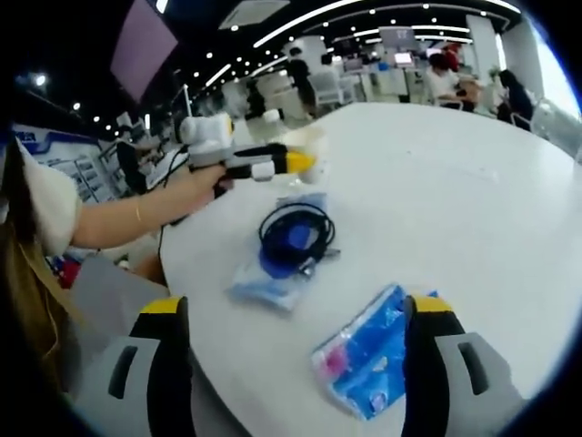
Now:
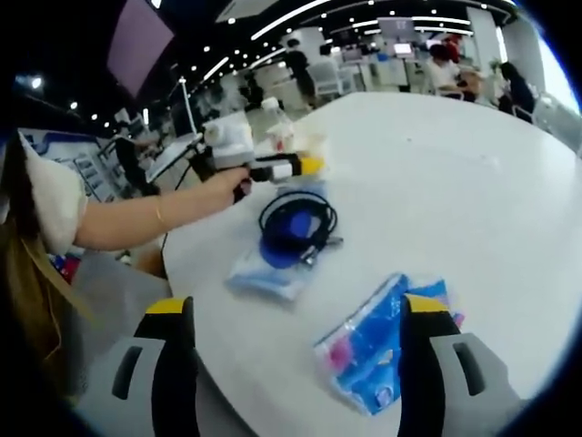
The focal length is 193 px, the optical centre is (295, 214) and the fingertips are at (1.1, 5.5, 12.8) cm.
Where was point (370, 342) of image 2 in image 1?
[365, 350]
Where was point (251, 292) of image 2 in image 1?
[250, 301]
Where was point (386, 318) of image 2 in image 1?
[381, 327]
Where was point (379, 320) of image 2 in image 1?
[374, 328]
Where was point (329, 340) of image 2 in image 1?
[326, 349]
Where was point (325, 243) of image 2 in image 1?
[322, 255]
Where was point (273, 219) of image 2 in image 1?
[272, 231]
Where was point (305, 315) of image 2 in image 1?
[302, 324]
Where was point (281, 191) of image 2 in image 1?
[280, 203]
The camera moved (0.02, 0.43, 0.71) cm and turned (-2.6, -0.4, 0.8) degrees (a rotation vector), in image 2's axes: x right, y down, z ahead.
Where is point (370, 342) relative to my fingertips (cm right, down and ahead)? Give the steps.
Match in image 1: (365, 350)
Lens distortion: too large to triangulate
Depth: about 14.0 cm
Right of the camera: about 7.0 cm
Down from the camera: about 11.8 cm
Offset = (right, down, depth) - fingertips = (7.0, 11.8, 14.0) - (1.1, 5.5, 12.8) = (5.9, 6.3, 1.2) cm
Between the fingers? no
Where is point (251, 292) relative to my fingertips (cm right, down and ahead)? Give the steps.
Match in image 1: (250, 301)
Lens distortion: small
Without the rotation = (250, 301) rotated by (2.6, 0.4, -0.8) degrees = (253, 291)
Parallax in x = 253 - 251 = 2 px, too small to triangulate
Depth: about 24.4 cm
Right of the camera: about -5.9 cm
Down from the camera: about 10.6 cm
Offset = (right, down, depth) - fingertips = (-5.9, 10.6, 24.4) - (1.1, 5.5, 12.8) = (-7.0, 5.1, 11.6) cm
Between the fingers? no
